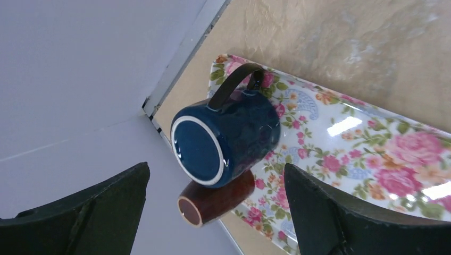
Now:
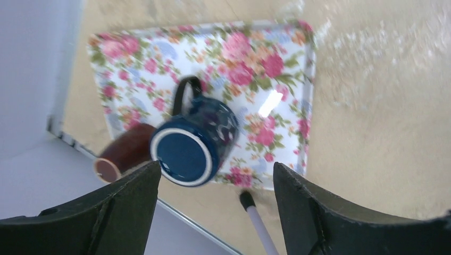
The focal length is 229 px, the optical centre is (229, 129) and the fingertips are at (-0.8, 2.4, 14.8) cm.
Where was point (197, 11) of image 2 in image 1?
[378, 81]
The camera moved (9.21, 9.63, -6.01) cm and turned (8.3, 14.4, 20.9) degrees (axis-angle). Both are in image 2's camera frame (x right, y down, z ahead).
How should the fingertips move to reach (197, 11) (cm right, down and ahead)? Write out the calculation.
Same point in image 1: (378, 81)
Lens distortion: small
With the camera's turn undone = (378, 81) rotated by (-8.3, -14.4, -20.9) degrees = (287, 84)
Disparity in x = 287 - 197 = 90 px
Pixels from centre = 287 - 229 = 58 px
Depth = (focal length * move right - pixels from centre * move ahead) / disparity = (229 * 9.21 - 58 * (-6.01)) / 90 = (2109.09 - (-348.58)) / 90 = 2457.67 / 90 = 27.3 cm
Right of the camera = (x - centre x) * depth / focal length = (197 - 229) * 27.3 / 229 = -3.8 cm
Down from the camera = (y - centre y) * depth / focal length = (11 - 129) * 27.3 / 229 = -14.1 cm
From the fingertips = (right, down, depth) - fingertips = (-3.8, -14.1, 27.3) - (-0.8, 2.4, 14.8) = (-3.0, -16.5, 12.5) cm
Between the fingers? no
